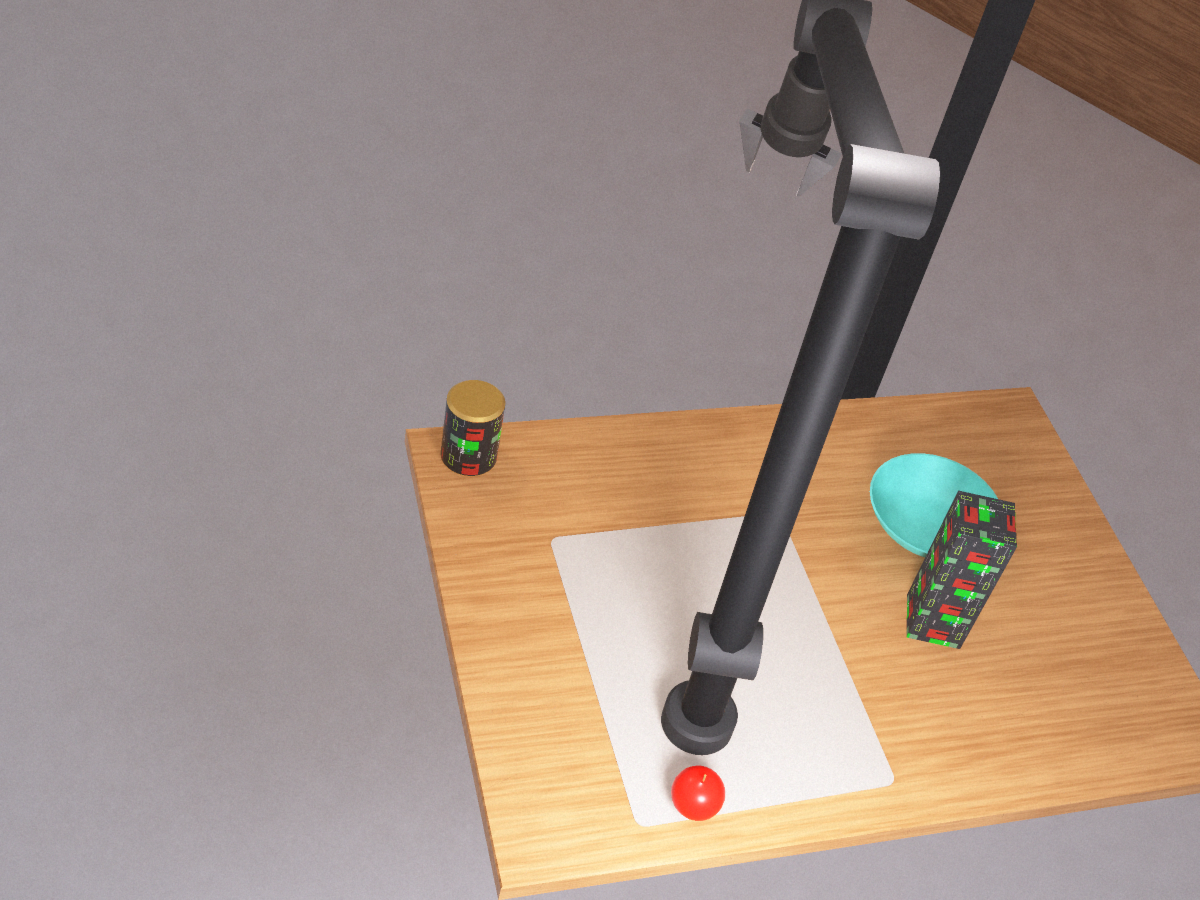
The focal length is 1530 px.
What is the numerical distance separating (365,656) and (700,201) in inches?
65.79

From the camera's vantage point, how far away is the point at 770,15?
15.320 ft

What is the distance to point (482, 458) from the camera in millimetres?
1955

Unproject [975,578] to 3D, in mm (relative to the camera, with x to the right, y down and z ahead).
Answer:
(444, 152, 1811)

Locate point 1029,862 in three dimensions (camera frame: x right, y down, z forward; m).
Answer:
(0.784, 0.753, 2.795)

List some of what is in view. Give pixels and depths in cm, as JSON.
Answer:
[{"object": "box", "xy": [961, 569], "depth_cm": 180.3}, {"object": "can", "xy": [472, 427], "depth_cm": 190.7}]

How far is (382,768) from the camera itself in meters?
2.72

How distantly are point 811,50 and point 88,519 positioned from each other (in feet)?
6.26

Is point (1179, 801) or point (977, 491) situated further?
point (1179, 801)

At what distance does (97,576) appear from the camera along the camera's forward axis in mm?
2907

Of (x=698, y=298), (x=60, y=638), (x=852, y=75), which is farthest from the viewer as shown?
(x=698, y=298)

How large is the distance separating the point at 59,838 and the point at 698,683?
4.524 ft

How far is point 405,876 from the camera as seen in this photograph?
2.59m

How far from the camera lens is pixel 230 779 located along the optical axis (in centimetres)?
266.3

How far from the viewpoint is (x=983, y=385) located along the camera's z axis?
12.027ft

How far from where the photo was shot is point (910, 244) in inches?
117.75

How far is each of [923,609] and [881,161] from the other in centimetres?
80.3

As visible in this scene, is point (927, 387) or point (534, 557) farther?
point (927, 387)
